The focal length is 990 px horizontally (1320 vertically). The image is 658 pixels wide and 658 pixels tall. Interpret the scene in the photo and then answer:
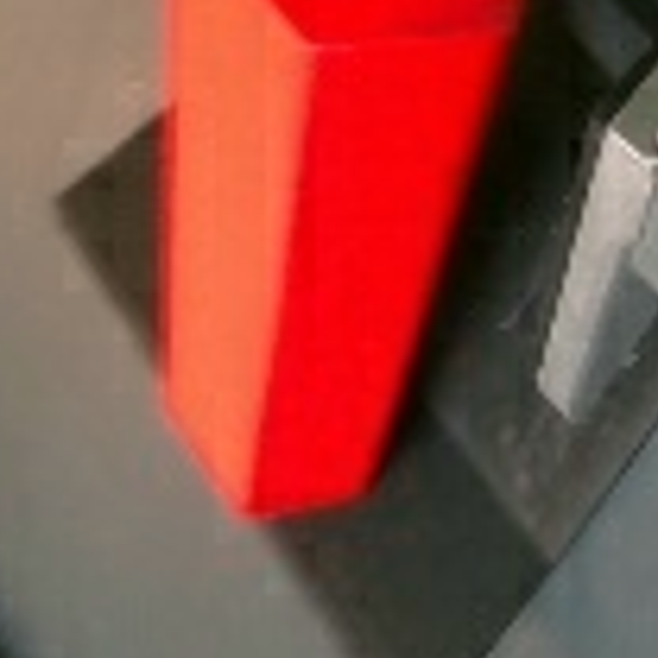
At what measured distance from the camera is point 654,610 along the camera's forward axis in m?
0.202

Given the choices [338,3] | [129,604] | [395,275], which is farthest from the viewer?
[129,604]

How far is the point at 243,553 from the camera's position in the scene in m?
0.254

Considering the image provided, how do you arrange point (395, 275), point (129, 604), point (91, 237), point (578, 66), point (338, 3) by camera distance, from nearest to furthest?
point (338, 3) < point (395, 275) < point (578, 66) < point (91, 237) < point (129, 604)

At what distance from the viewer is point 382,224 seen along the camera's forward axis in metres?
0.141

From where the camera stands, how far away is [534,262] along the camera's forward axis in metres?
0.201

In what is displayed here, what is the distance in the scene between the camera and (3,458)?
29.7 cm

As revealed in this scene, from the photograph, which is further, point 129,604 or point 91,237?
point 129,604

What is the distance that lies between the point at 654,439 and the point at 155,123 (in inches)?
4.93

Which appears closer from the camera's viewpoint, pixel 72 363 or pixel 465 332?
pixel 465 332

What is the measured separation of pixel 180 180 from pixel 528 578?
97mm

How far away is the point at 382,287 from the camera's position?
153mm

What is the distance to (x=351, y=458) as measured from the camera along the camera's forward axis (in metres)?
0.191

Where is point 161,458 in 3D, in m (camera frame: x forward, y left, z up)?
(0.264, 0.045, -0.026)

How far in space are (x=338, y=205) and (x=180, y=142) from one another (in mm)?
29

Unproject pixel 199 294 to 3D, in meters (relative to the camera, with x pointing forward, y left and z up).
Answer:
(0.169, 0.022, 0.005)

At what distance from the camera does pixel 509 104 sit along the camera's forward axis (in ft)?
0.657

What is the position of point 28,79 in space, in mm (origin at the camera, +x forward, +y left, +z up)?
(277, 86, 54)

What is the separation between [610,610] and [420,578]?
4.0cm

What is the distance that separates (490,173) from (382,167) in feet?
0.251

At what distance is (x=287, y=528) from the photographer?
0.202 metres

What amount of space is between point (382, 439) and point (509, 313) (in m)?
0.035

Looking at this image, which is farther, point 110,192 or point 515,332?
point 110,192
